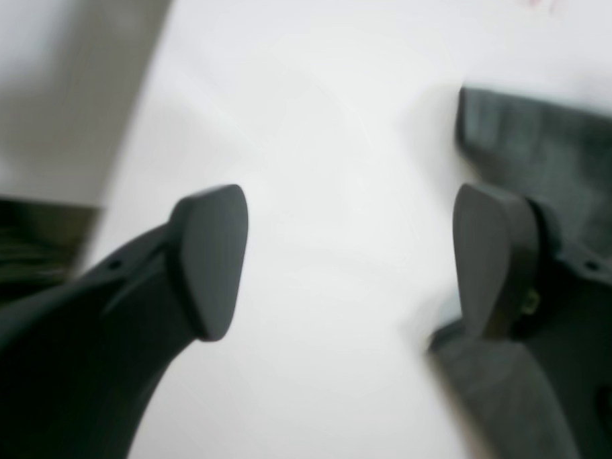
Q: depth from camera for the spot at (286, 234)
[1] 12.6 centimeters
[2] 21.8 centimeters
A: 2
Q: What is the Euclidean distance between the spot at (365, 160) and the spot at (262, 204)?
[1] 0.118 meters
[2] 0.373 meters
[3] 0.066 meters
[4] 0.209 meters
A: 3
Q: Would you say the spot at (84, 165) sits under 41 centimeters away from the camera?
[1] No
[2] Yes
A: 2
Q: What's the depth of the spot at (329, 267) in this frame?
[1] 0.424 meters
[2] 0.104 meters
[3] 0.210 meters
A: 3
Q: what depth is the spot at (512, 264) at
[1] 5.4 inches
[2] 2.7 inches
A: 2
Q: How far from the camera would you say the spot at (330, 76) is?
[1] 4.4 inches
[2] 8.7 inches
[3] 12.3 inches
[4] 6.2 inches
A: 2
